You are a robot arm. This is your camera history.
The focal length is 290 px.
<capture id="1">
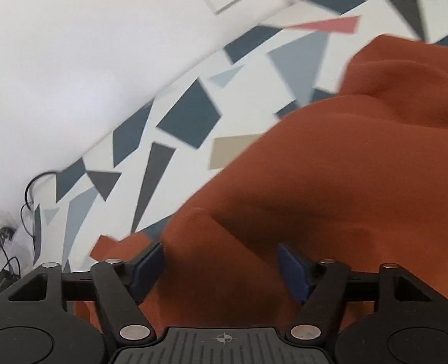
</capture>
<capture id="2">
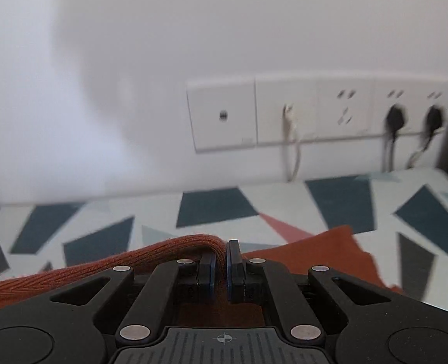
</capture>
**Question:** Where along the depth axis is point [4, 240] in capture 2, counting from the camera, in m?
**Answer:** 0.356 metres

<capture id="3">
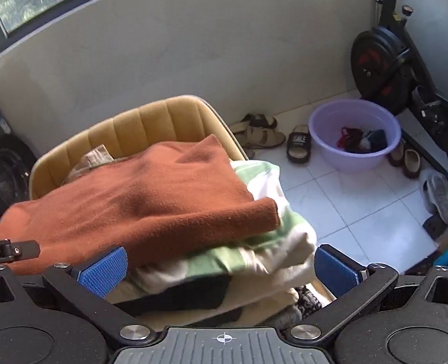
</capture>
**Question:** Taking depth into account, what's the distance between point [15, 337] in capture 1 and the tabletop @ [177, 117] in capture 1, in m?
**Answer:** 0.429 metres

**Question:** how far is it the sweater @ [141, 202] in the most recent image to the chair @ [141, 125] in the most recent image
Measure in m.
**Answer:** 0.205 metres

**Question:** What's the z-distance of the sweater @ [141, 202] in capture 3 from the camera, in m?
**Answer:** 0.316 metres

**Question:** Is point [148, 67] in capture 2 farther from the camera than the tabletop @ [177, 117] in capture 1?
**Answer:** no

